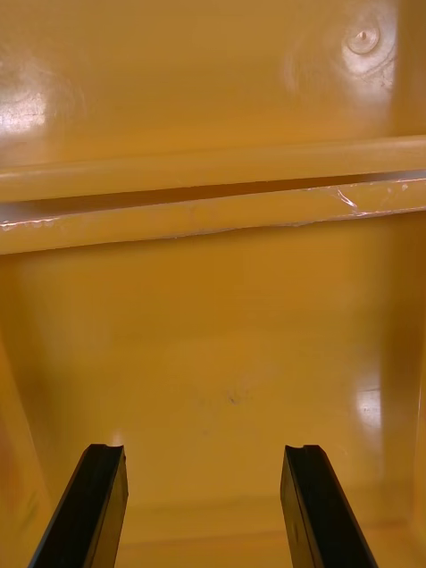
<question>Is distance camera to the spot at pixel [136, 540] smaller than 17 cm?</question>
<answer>No.</answer>
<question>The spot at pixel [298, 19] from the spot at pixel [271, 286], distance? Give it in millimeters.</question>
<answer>156 mm.</answer>
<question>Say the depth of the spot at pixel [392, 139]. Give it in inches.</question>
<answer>6.4 in.</answer>
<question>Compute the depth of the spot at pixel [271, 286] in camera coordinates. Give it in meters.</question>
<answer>0.239 m.</answer>
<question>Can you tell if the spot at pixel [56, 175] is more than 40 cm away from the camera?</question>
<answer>No.</answer>
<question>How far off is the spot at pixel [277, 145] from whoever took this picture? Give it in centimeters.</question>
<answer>21.5 cm.</answer>
